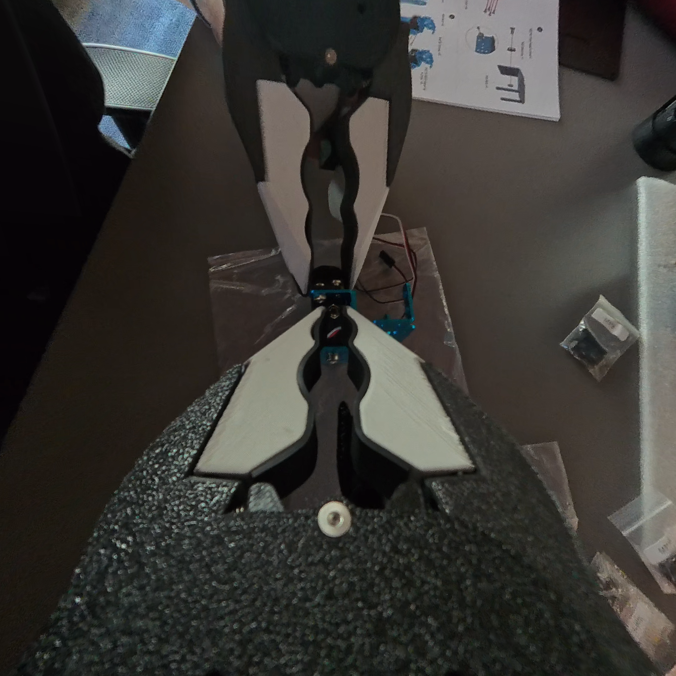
camera to the bracket at [396, 321] distance pls
Options: 160 millimetres | 111 millimetres
Answer: 160 millimetres
which one closer to camera, the servo at [327, 278] or the instruction sheet at [486, 55]?
Options: the instruction sheet | the servo
Answer: the servo
How far away does the spot at [140, 480] sit from the point where this was shot?
Options: 97 millimetres | 62 millimetres
Answer: 62 millimetres
The parts bag at [600, 336] is how far from the bracket at [396, 321]?
Options: 186 millimetres | 351 millimetres
Answer: 186 millimetres
Could you estimate how far the spot at [510, 67] is from the camera?
Options: 1134 millimetres | 558 millimetres | 2306 millimetres | 274 millimetres
Answer: 274 millimetres
